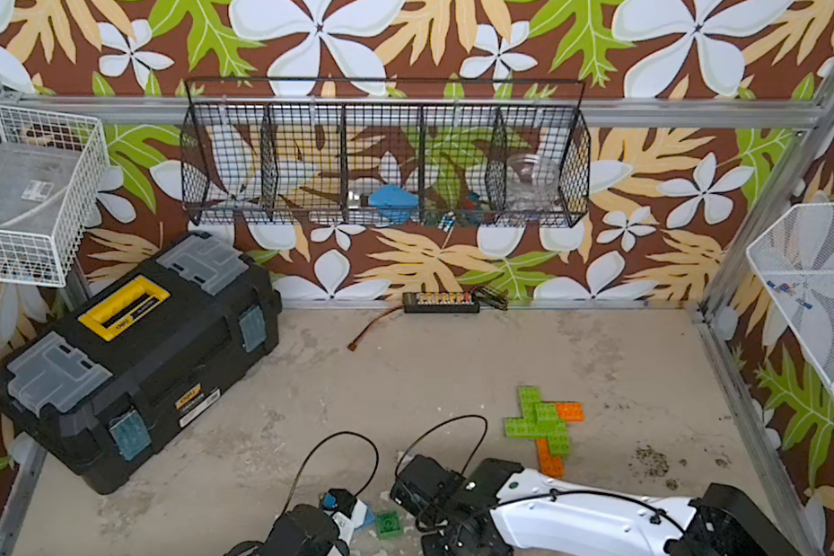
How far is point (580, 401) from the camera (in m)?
1.09
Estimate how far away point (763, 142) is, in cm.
101.5
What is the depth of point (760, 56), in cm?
90.6
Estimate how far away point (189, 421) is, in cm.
105.4
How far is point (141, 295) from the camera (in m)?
1.00
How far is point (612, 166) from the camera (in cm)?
103.8
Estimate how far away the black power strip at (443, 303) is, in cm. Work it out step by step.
Edges: (403, 303), (483, 303)
Real size ≈ 14.8 cm
Size in the image = 483 − 403 = 80 px
Focal length ≈ 660 px
Distance = focal length × real size ÷ size in the image = 660 × 14.8 ÷ 80 = 122.1 cm
